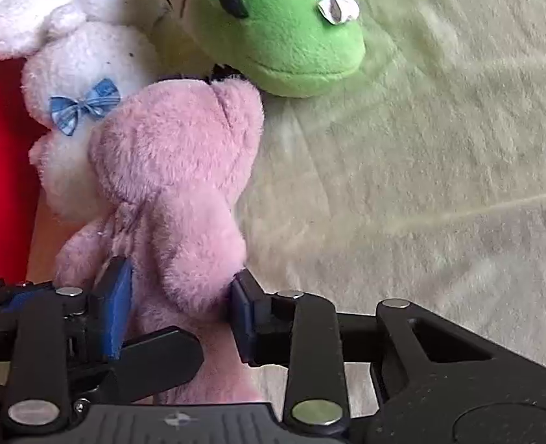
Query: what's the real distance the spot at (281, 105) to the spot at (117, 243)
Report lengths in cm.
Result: 10.7cm.
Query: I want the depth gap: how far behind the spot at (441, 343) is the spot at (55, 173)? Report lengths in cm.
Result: 15.2cm.
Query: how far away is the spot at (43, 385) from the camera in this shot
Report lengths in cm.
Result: 6.1cm.
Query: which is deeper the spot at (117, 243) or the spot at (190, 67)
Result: The spot at (190, 67).
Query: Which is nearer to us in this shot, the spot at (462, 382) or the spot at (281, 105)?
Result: The spot at (462, 382).
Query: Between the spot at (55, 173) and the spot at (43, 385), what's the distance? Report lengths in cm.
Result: 20.2cm.
